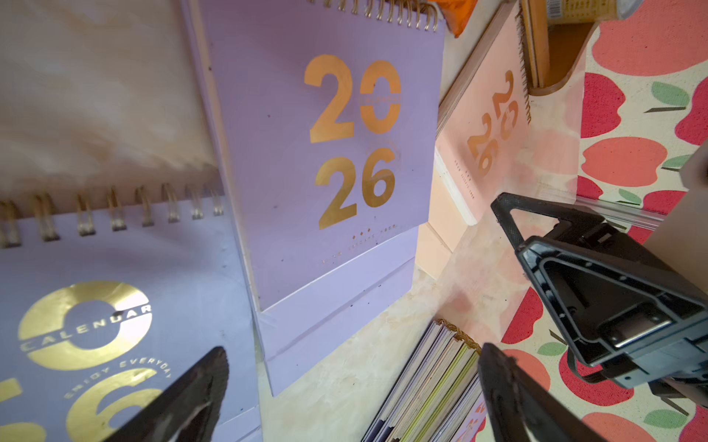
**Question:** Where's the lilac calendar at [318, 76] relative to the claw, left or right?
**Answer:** left

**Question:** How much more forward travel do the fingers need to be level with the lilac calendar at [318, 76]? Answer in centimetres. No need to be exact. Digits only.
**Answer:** 7

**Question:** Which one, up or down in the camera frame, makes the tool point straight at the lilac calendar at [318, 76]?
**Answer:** up

